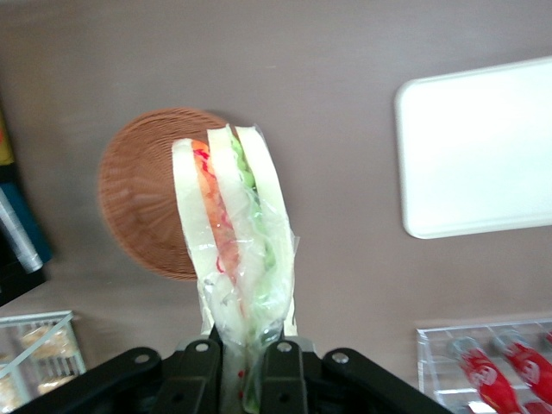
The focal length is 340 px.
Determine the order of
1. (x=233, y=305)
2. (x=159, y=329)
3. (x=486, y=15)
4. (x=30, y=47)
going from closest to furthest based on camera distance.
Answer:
1. (x=233, y=305)
2. (x=486, y=15)
3. (x=30, y=47)
4. (x=159, y=329)

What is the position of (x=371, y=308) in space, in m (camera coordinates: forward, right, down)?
(0.642, 0.179, 0.186)

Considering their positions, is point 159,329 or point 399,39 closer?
point 399,39

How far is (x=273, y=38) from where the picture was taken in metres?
0.53

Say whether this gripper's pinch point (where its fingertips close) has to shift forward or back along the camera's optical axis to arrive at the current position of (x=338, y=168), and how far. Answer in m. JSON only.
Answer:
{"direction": "forward", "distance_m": 0.412}

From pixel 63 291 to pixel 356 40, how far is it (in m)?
0.73

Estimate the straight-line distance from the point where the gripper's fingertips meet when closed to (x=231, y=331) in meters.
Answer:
0.04

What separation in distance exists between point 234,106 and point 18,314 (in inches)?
25.00

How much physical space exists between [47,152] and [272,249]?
64.8 centimetres

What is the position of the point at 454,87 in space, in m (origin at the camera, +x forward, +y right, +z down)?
(0.525, 0.279, -0.196)

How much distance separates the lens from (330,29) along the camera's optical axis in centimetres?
51.9

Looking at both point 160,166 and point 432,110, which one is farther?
point 160,166

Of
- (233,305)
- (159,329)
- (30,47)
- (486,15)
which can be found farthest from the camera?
(159,329)

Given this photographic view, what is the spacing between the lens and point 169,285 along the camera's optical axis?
2.168 ft

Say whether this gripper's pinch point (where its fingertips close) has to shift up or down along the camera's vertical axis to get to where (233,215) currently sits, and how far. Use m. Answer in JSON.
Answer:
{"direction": "up", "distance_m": 0.051}

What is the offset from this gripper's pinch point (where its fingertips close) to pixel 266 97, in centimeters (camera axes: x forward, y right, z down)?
(38.9, -0.7, -24.2)

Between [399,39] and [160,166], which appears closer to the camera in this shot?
[399,39]

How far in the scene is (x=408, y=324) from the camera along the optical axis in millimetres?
644

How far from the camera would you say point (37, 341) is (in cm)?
59.9

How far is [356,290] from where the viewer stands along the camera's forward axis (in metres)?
0.63

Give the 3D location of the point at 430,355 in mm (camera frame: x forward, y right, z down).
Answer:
(655, 301, 284)

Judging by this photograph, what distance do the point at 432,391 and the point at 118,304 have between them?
664mm

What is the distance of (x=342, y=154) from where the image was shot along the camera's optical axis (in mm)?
569

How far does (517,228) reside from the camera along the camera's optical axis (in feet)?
1.90

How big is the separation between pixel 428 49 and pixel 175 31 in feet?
1.32

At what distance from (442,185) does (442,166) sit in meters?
0.03

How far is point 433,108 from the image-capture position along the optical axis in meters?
0.54
